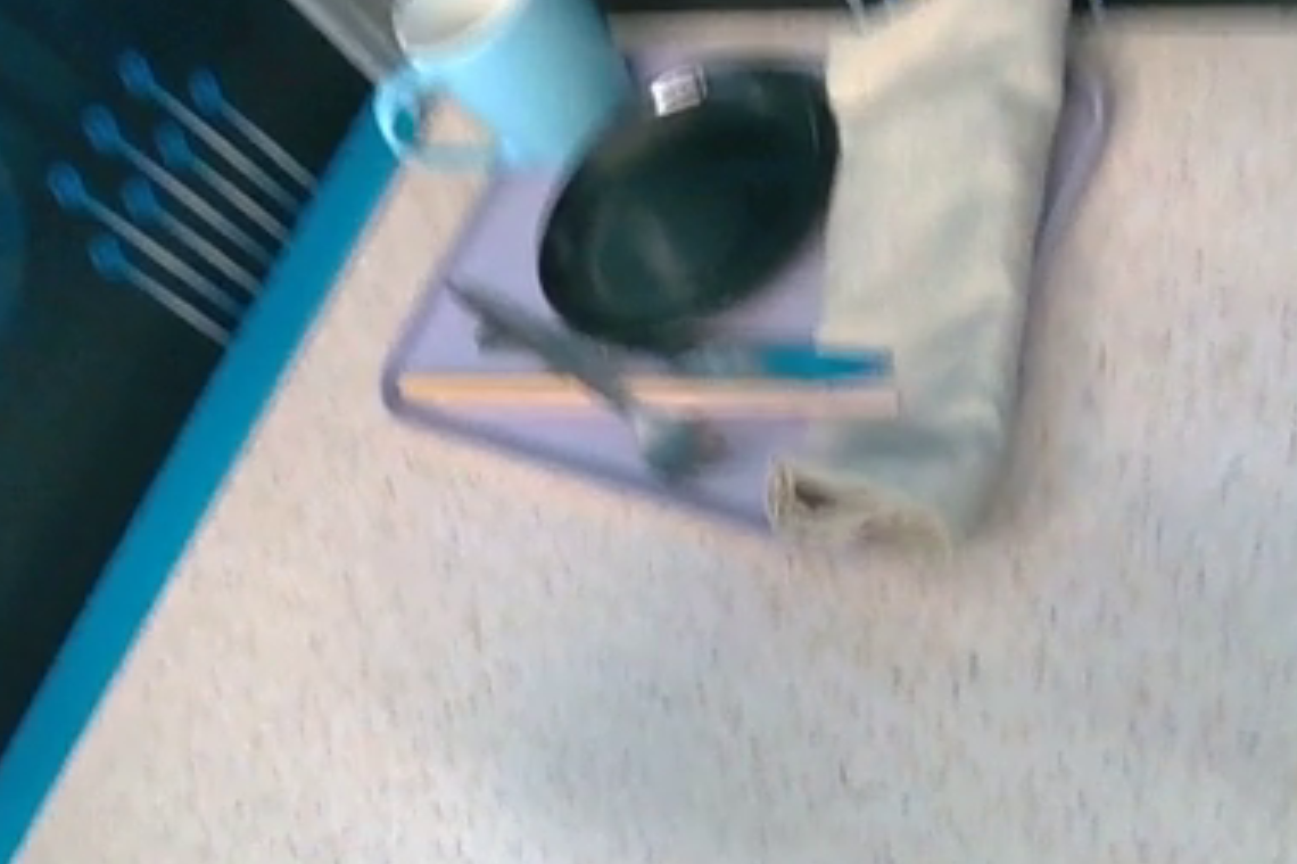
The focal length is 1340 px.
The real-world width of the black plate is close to 0.15 meters.
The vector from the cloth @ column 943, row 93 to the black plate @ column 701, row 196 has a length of 0.12 meters.
